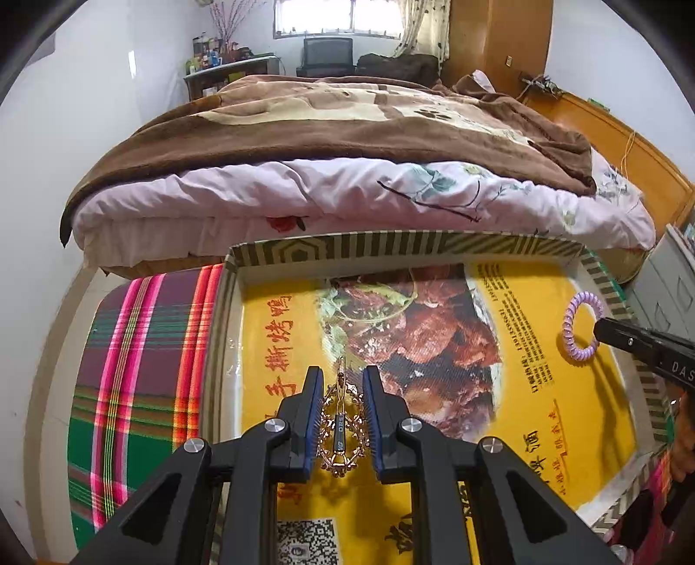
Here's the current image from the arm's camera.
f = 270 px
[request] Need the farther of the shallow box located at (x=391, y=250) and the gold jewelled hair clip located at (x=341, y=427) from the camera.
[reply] the shallow box
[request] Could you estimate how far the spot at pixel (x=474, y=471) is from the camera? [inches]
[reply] ~2.4 inches
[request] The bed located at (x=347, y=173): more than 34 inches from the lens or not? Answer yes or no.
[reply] no
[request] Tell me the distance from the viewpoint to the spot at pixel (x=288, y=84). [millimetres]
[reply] ~772 millimetres
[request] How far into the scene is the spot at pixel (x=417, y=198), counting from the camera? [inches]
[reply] ~15.8 inches
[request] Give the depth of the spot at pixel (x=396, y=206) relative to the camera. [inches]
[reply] ~16.0 inches
